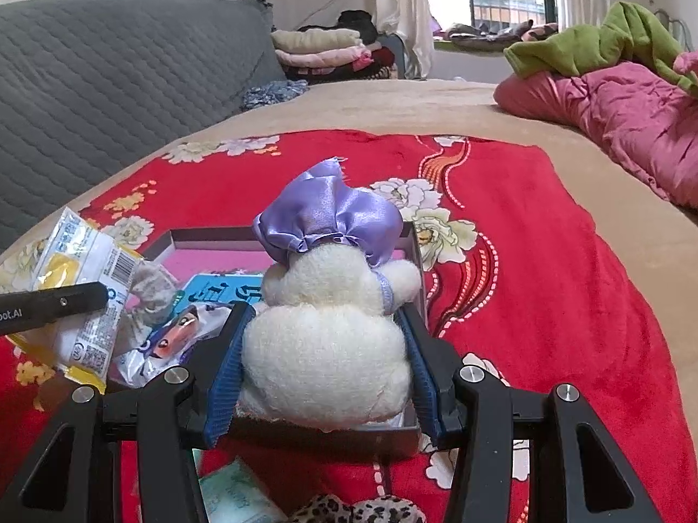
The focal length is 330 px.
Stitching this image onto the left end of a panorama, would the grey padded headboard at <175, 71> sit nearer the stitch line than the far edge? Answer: no
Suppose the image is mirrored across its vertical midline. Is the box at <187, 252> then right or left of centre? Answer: right
